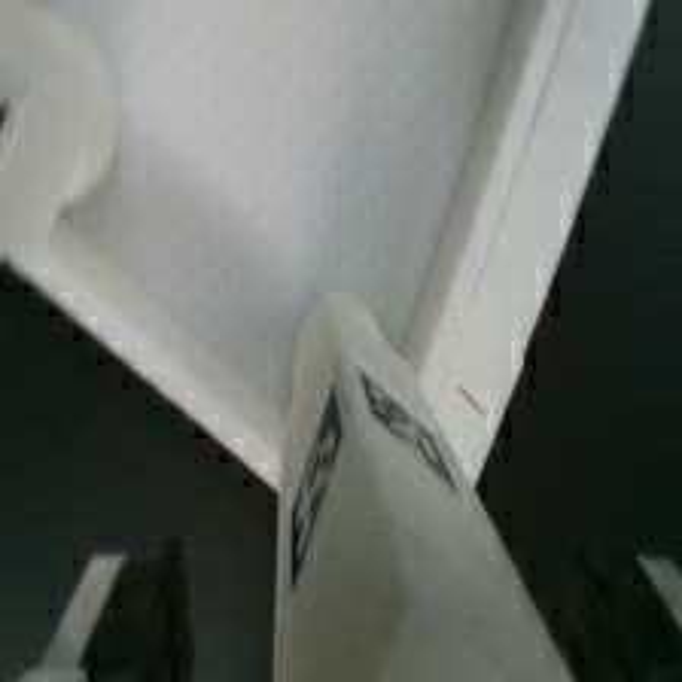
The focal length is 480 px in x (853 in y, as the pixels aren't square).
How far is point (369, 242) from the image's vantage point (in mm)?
177

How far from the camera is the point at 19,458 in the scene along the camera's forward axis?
0.174 metres

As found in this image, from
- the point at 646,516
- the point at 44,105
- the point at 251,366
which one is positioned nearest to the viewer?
the point at 44,105

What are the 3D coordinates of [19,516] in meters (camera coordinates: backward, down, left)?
(-0.177, 0.037, 0.120)

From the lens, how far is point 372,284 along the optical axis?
0.588ft

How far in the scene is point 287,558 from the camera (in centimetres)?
11.0

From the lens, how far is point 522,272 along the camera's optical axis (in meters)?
0.156

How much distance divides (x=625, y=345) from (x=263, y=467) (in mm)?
149

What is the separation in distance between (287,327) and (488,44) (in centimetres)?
9.2

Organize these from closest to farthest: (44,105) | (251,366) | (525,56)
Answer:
(44,105) → (525,56) → (251,366)

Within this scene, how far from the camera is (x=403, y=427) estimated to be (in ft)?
0.327

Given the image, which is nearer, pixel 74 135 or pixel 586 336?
pixel 74 135

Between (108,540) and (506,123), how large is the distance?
0.166m

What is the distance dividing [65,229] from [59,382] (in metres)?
0.033

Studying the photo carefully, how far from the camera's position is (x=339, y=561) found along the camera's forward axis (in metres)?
0.079

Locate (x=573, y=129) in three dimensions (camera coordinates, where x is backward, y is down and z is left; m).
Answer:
(-0.152, -0.037, -0.072)

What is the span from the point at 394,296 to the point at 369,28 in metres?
0.054

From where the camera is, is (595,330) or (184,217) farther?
(595,330)

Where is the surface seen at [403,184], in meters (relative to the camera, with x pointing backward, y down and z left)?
(-0.175, -0.031, -0.021)

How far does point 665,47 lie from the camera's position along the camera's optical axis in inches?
7.18

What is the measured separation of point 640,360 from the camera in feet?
0.654

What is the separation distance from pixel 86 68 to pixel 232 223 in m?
0.051

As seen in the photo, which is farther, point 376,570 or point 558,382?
point 558,382
